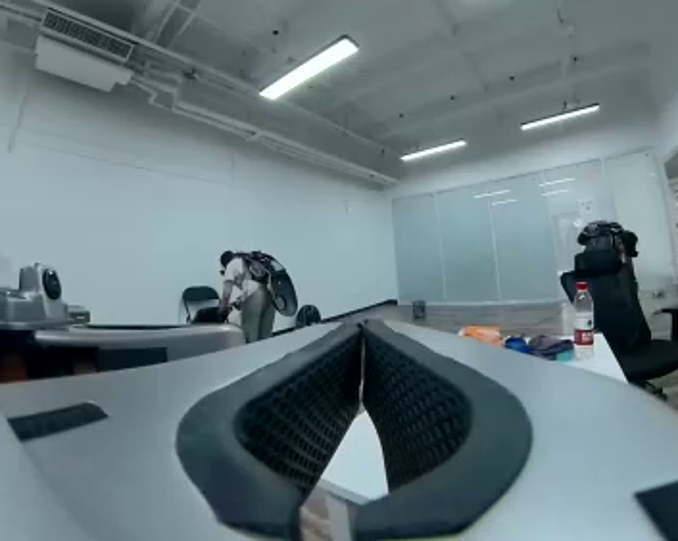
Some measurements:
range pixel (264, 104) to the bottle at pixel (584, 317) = 4.3 m
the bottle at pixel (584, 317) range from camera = 0.8 m
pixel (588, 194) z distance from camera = 4.0 m
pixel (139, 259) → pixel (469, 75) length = 5.3 m
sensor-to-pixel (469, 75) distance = 3.6 m
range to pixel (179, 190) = 3.4 m
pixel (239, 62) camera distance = 3.2 m
